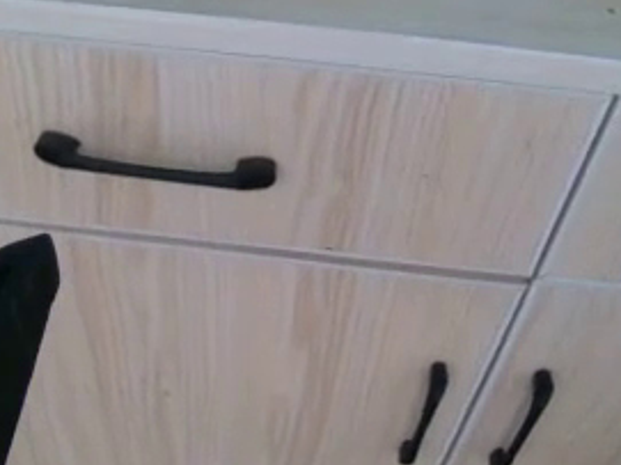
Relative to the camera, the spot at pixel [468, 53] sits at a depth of 36.1 cm.
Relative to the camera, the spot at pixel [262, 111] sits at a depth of 38.8 cm.
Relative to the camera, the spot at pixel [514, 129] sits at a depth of 38.6 cm.
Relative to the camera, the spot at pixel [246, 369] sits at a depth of 54.7 cm.
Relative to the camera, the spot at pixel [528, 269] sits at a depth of 45.3 cm.
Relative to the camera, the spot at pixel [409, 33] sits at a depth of 36.0 cm.
